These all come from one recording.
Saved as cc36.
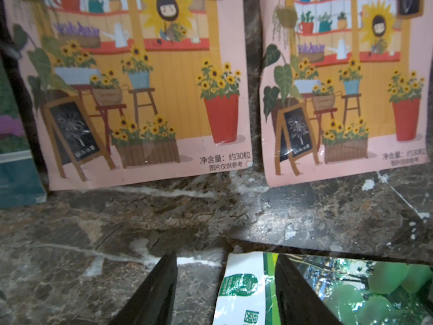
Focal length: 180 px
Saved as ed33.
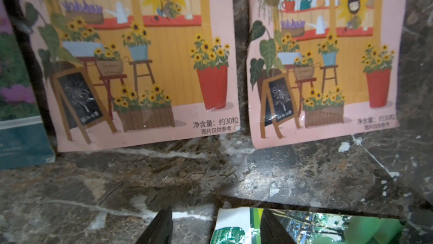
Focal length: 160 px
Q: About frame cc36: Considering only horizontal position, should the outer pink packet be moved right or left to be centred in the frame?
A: left
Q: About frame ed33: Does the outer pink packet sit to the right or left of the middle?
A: right
